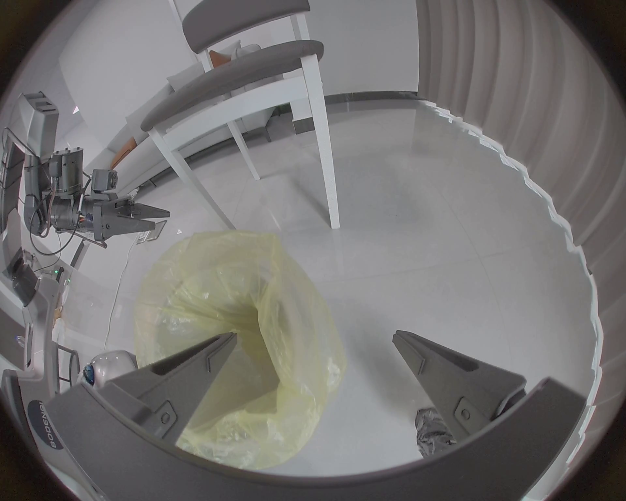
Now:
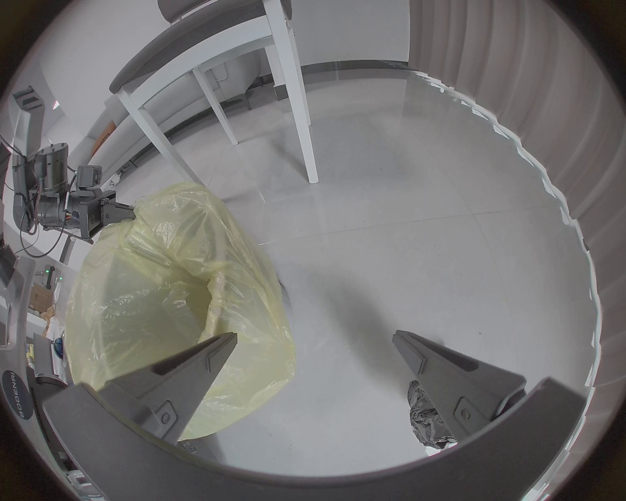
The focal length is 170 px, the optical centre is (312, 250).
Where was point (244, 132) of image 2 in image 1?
[265, 167]
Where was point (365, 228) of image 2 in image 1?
[382, 274]
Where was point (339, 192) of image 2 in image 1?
[358, 238]
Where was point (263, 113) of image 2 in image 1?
[283, 147]
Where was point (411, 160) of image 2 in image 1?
[424, 204]
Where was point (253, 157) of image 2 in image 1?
[275, 195]
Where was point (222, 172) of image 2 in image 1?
[246, 207]
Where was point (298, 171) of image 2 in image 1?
[319, 213]
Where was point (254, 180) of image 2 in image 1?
[278, 220]
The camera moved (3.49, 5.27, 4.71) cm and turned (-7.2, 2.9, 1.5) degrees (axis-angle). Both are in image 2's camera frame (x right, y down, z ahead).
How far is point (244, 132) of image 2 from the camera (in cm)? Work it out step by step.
In image 1: (265, 167)
Lens distortion: too large to triangulate
Estimated depth ≈ 70.1 cm
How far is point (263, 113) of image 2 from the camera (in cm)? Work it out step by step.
In image 1: (283, 147)
Lens distortion: too large to triangulate
Estimated depth ≈ 77.7 cm
